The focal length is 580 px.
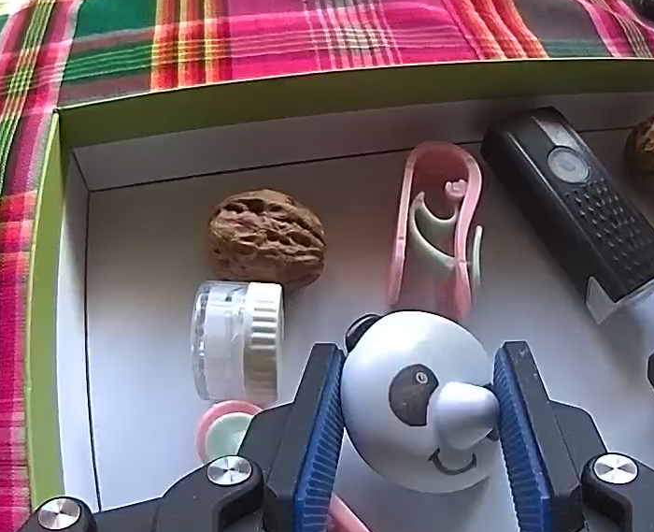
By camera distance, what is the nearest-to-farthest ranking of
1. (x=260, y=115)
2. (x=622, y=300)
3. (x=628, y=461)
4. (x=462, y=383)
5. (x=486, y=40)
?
(x=628, y=461) → (x=462, y=383) → (x=622, y=300) → (x=260, y=115) → (x=486, y=40)

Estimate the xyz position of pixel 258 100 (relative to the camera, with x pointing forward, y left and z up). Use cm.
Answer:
(15.0, 1.9, 4.4)

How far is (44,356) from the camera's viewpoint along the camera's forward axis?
11.1 centimetres

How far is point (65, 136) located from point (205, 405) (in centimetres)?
7.9

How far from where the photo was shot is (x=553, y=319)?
0.15m

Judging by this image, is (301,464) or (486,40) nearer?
(301,464)

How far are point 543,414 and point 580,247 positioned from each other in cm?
6.5

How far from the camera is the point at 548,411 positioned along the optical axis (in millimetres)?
91

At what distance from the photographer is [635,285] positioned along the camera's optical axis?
0.13 m

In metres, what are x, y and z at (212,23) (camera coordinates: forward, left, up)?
(0.212, 0.048, 0.094)

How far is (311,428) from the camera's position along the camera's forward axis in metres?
0.09

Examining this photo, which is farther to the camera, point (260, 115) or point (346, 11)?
point (346, 11)

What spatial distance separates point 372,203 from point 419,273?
0.102 ft

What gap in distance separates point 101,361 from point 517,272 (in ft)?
0.38

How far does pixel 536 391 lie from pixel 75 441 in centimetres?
9.8

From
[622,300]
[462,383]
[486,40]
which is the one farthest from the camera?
[486,40]

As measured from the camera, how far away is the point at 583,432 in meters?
0.09

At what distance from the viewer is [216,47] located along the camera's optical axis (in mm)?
203

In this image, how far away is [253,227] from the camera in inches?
5.27

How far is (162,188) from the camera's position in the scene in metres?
0.17

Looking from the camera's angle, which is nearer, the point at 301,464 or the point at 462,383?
the point at 301,464

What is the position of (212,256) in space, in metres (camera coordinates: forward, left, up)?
(0.136, 0.027, 0.002)

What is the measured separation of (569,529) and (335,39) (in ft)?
0.62
